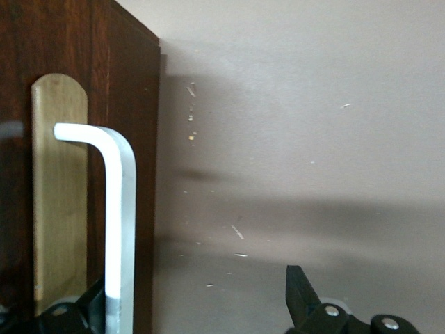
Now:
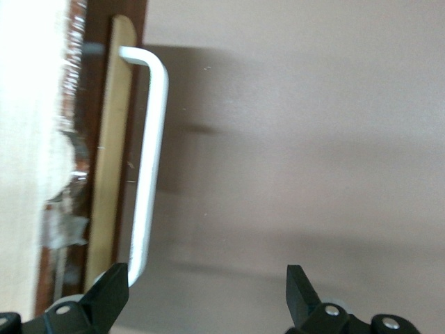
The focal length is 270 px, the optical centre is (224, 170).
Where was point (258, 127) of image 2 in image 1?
[426, 185]
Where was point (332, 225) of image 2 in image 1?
out of view
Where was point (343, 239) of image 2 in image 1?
out of view
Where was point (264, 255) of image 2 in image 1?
out of view
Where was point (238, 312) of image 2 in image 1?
out of view
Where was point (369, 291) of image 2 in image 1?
out of view
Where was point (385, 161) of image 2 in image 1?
out of view
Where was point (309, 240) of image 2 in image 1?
out of view
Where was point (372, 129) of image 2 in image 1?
out of view
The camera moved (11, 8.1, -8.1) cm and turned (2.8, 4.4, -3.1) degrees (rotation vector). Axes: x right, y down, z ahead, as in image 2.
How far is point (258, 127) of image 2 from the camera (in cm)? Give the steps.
Match in image 1: (426, 185)
Lens distortion: small
With the camera's turn undone = (426, 185) rotated by (-2.8, -4.4, 3.1) degrees = (395, 207)
Shift in x = 395 - 258 = 137 px
Pixels from centre = 395 - 224 = 171 px
Depth = (focal length * move right - pixels from centre * move ahead) / shift = (270 * 11 - 171 * (-8.1)) / 137 = (2970 - (-1385.1)) / 137 = 4355.1 / 137 = 31.8 cm
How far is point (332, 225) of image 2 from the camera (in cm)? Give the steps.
Match in image 1: out of view, so can't triangulate
Depth: about 30.5 cm
